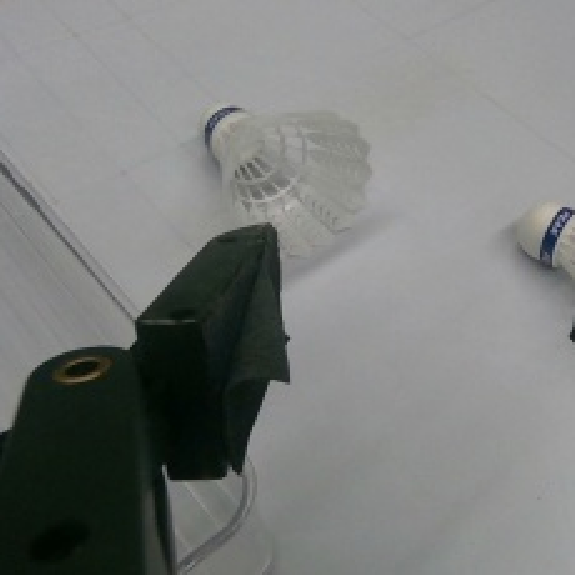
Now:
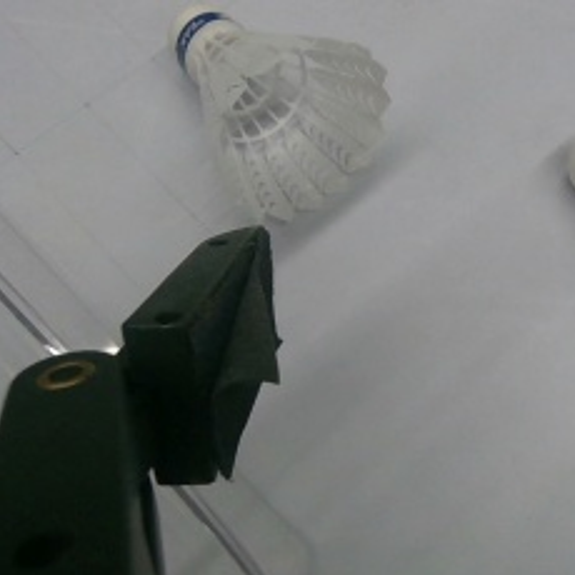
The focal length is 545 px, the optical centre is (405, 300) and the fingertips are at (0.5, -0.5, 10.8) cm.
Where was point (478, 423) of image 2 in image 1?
[444, 439]
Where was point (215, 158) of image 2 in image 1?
[226, 211]
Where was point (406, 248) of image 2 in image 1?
[382, 293]
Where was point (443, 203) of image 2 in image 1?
[415, 260]
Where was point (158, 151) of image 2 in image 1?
[178, 208]
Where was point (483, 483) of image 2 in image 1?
[448, 494]
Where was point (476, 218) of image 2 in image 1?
[442, 272]
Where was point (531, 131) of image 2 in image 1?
[487, 211]
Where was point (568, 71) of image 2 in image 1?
[516, 171]
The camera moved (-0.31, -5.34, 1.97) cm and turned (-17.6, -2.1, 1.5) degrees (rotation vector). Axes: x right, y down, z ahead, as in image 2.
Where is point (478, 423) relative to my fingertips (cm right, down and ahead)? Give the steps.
Match in image 1: (444, 439)
Lens distortion: small
With the camera's turn undone = (444, 439) rotated by (17.6, 2.1, -1.5) degrees = (464, 268)
Shift in y = 268 - 423 = -155 px
Pixels from centre = 268 - 300 = -32 px
Depth = (focal length · move down - pixels from centre · move ahead) / shift = (545 · (-5.34) - (-32) · 1.97) / (-155) = (-2910.3 - (-63.04)) / (-155) = -2847.26 / (-155) = 18.4 cm
Right of the camera = (x - centre x) · depth / focal length = (478 - 405) · 18.4 / 545 = 2.5 cm
Down from the camera = (y - centre y) · depth / focal length = (423 - 300) · 18.4 / 545 = 4.2 cm
Offset = (right, down, depth) - fingertips = (2.5, 4.2, 18.4) - (0.5, -0.5, 10.8) = (2.0, 4.7, 7.6) cm
Would closing now pinch that exact spot? no
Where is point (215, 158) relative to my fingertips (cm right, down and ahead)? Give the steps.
Match in image 1: (226, 211)
Lens distortion: small
With the camera's turn undone = (226, 211) rotated by (17.6, 2.1, -1.5) degrees = (226, 31)
Shift in y = 31 - 158 = -127 px
Pixels from centre = 31 - 300 = -269 px
Depth = (focal length · move down - pixels from centre · move ahead) / shift = (545 · (-5.34) - (-269) · 1.97) / (-127) = (-2910.3 - (-529.93)) / (-127) = -2380.37 / (-127) = 18.7 cm
Right of the camera = (x - centre x) · depth / focal length = (215 - 405) · 18.7 / 545 = -6.5 cm
Down from the camera = (y - centre y) · depth / focal length = (158 - 300) · 18.7 / 545 = -4.9 cm
Offset = (right, down, depth) - fingertips = (-6.5, -4.9, 18.7) - (0.5, -0.5, 10.8) = (-7.0, -4.4, 7.9) cm
Would closing now pinch that exact spot? no
